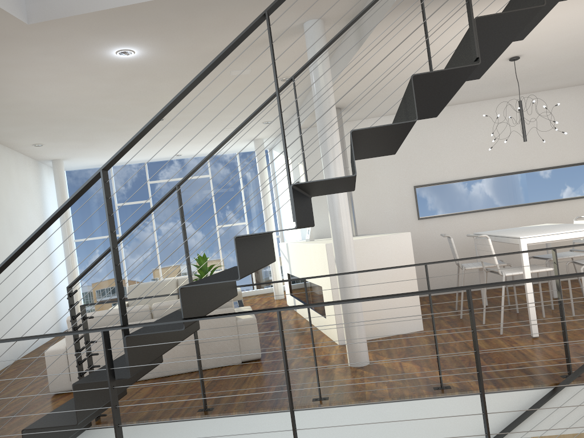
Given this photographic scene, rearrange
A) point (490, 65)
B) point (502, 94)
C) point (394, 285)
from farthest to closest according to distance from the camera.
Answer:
point (502, 94) > point (394, 285) > point (490, 65)

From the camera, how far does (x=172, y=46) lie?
3.61 m

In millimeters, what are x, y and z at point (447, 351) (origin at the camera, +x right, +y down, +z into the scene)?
(1102, 839, 3571)

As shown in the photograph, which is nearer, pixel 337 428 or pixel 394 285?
pixel 337 428

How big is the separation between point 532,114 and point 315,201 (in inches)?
106

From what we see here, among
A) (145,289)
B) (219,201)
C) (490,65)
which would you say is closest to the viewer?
(490,65)

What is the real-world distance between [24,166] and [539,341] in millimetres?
6120

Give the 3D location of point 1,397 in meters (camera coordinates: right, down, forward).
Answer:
(-2.27, 1.29, 3.94)

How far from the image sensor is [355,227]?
17.4 ft

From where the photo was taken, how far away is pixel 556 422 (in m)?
2.69

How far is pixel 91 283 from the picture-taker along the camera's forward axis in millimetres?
8098

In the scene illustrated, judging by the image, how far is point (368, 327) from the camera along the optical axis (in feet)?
13.8

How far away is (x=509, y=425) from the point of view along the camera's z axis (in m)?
2.71

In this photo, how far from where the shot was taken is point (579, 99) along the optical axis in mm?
5786

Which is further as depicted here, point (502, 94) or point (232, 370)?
point (502, 94)

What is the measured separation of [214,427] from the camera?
291cm

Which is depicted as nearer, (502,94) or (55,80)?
(55,80)

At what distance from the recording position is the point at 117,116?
17.2 feet

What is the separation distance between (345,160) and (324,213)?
3.34ft

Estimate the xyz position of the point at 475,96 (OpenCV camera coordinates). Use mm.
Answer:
(2033, -1510, 5607)

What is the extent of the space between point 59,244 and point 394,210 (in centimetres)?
489

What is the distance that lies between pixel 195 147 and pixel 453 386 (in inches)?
222

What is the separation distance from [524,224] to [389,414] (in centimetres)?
393
